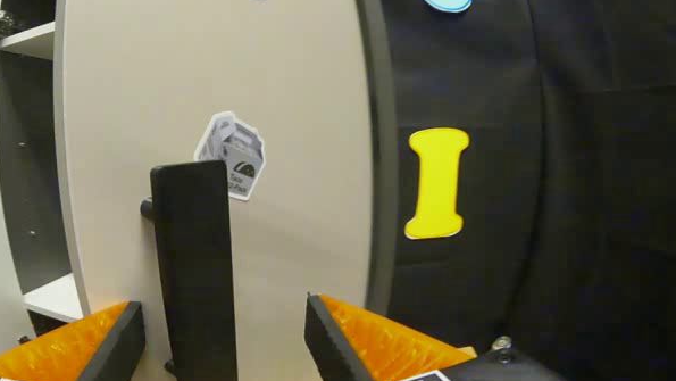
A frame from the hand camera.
Guess how far pixel <395, 87> is from the lens. In centimetres, please. Answer: 94.9 centimetres
Judging from the image, how far is pixel <420, 109> from pixel <365, 336>? In centimetres, please. Answer: 92.2 centimetres
Determine the distance from pixel <465, 102> to pixel <395, 87>. In centimetres, please. Answer: 21.3 centimetres
